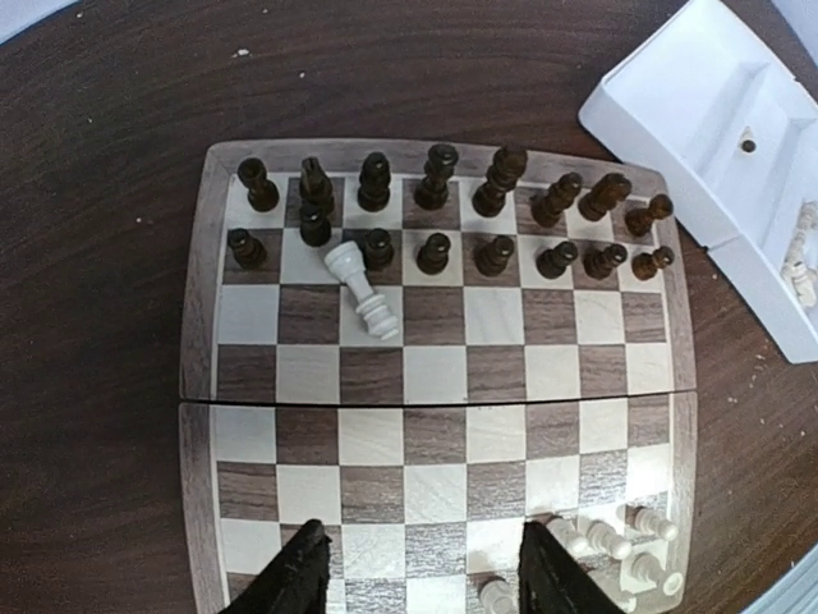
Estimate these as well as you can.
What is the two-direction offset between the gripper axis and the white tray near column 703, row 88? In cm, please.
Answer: To center the white tray near column 703, row 88 on the tool axis, the gripper moves 25.5cm right and 15.6cm up.
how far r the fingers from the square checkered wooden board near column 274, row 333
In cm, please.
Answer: Around 13.7cm to the square checkered wooden board near column 274, row 333.
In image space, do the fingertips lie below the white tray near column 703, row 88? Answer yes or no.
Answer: Yes.
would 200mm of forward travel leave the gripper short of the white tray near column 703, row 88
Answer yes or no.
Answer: yes
